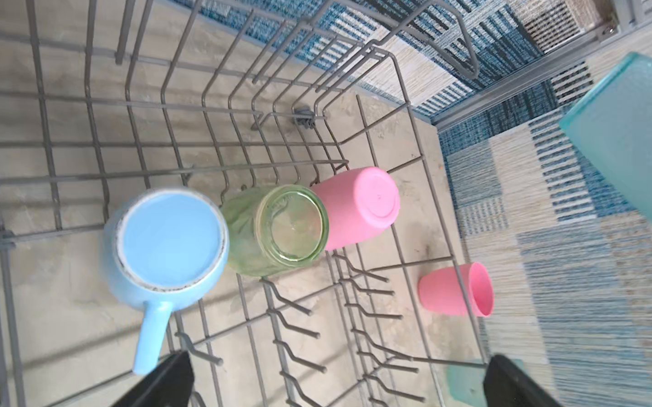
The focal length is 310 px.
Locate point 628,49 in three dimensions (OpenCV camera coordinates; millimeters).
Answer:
(543, -258, 519)

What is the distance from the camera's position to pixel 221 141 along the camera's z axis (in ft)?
1.214

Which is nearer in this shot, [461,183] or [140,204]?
[140,204]

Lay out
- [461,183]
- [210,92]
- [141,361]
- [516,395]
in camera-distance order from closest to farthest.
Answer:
[516,395] → [141,361] → [210,92] → [461,183]

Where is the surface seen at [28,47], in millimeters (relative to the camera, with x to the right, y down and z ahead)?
(-262, -129, 278)

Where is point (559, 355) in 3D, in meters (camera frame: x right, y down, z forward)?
(0.450, 0.273, 0.574)

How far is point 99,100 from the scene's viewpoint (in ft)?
0.911

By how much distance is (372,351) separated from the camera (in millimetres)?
441

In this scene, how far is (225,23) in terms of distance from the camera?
1.465ft

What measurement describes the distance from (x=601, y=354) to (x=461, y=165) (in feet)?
1.427

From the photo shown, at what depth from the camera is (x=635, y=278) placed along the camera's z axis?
19.63 inches

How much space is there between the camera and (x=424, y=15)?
0.482 m

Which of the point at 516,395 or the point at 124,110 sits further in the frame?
the point at 124,110

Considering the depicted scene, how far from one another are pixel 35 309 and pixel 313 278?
10.25 inches

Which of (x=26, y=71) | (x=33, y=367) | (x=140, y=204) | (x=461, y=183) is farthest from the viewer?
(x=461, y=183)

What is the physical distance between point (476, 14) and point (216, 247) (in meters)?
0.539

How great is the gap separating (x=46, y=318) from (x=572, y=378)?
2.539ft

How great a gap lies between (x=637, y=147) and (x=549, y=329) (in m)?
0.547

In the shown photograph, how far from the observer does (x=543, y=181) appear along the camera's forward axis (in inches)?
24.11

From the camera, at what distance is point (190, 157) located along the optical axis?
1.115 feet

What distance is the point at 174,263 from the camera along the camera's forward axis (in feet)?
0.582

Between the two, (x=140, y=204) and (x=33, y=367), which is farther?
(x=33, y=367)

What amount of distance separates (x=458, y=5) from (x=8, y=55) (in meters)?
0.551
